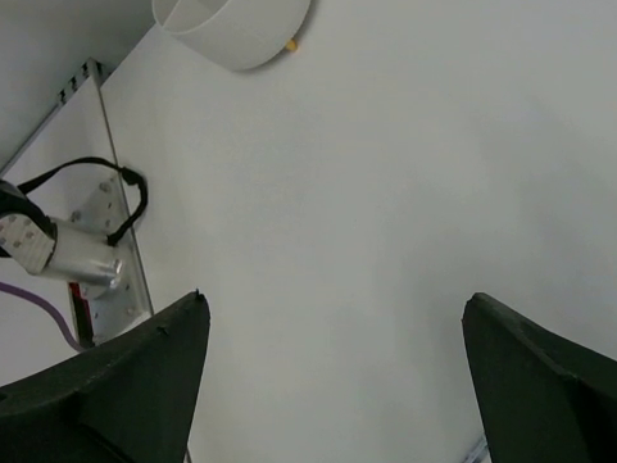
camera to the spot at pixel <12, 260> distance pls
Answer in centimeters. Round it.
76
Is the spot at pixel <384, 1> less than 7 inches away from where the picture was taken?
no
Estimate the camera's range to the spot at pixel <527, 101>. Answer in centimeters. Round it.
35
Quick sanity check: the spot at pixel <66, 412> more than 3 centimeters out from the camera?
yes
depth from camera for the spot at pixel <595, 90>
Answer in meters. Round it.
0.33
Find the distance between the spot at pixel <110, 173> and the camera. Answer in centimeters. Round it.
65
